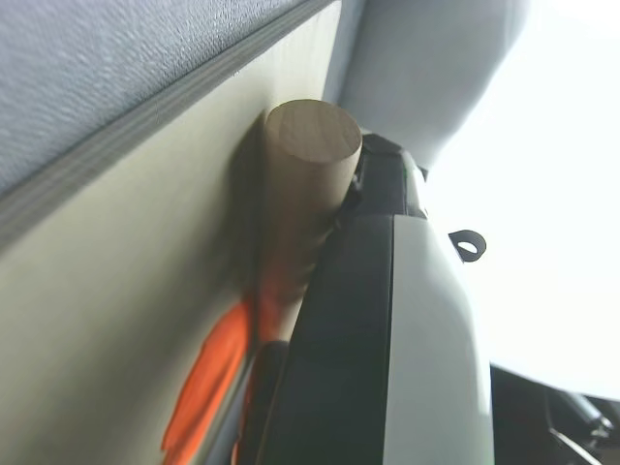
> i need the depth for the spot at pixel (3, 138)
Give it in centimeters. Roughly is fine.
I'd say 3 centimeters.
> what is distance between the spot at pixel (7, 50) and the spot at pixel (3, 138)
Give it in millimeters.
I get 9 millimeters.
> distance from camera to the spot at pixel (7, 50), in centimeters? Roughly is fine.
Roughly 3 centimeters from the viewpoint.
